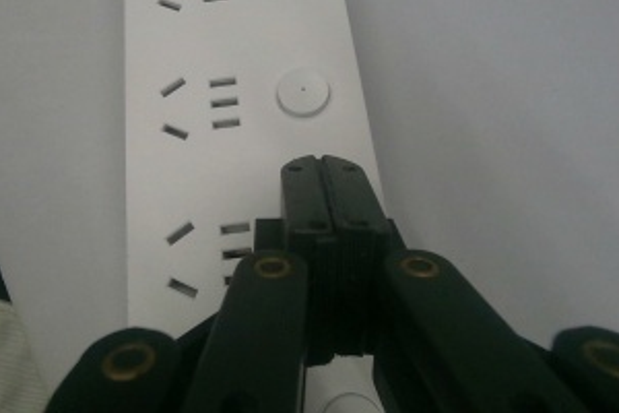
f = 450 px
Q: What's the depth of the round button in this frame?
A: 12.5 cm
B: 3.8 cm
C: 6.9 cm
D: 2.1 cm
A: A
Q: how wide would u say the round button is
A: 1.4 cm
